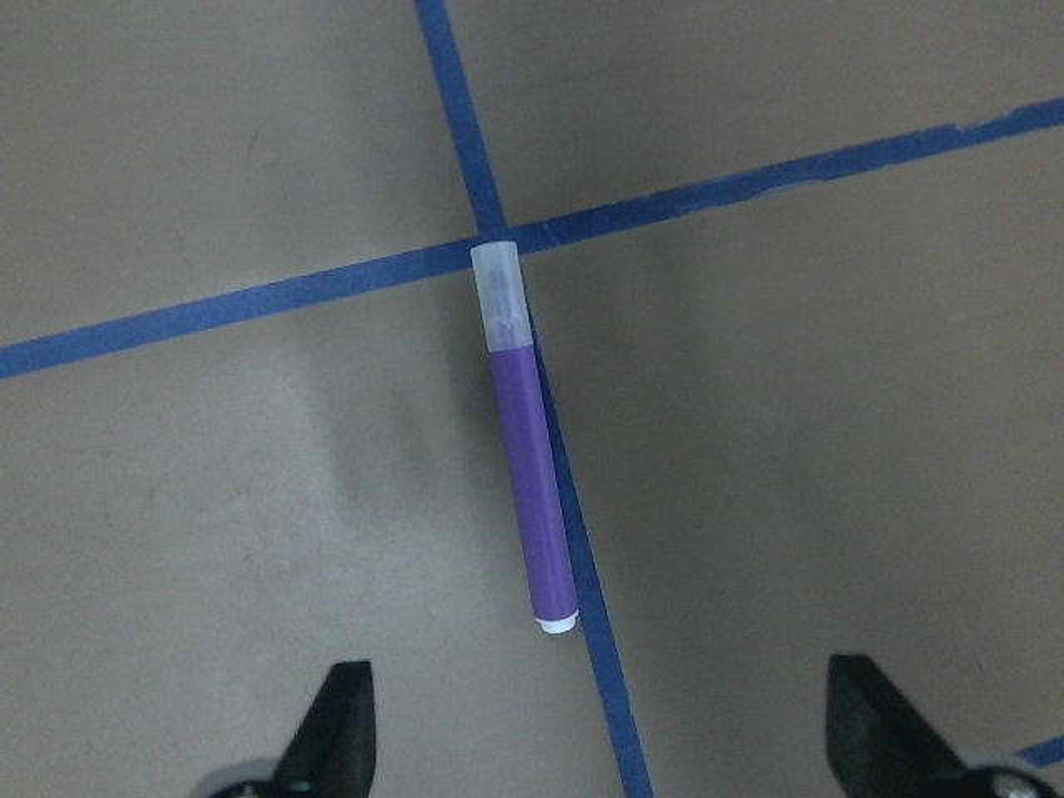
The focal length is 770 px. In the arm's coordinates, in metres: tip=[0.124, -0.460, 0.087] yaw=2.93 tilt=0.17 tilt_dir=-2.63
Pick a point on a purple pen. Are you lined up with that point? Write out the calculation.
Purple pen: at (496, 266)
Going straight down, the gripper lands at: (539, 572)
Gap right in the picture: about -0.012 m
Gap up in the picture: about 0.103 m
Picture right, in the arm's axes = (cos(yaw), sin(yaw)) = (cos(2.93), sin(2.93)) = (-0.978, 0.210)
Picture up, in the arm's axes = (-sin(yaw), cos(yaw)) = (-0.210, -0.978)
Move = gap right * picture right + gap up * picture up = -0.012 * (-0.978, 0.210) + 0.103 * (-0.210, -0.978) = (-0.010, -0.103) m
Target = tip + move = (0.124, -0.460) + (-0.010, -0.103) = (0.114, -0.563) m
Distance to move = sqrt((-0.010)^2 + (-0.103)^2) = 0.103 m
Lined up (within 0.02 m)? 0.103 >= 0.02, so no
